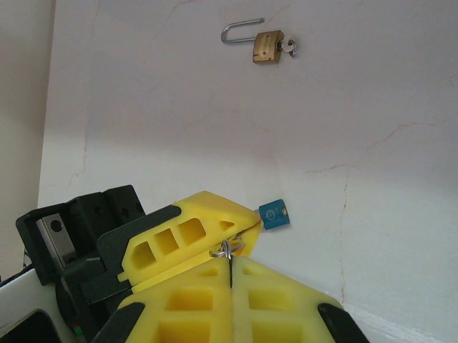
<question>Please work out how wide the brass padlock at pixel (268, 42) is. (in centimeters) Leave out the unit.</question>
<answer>2.6</answer>
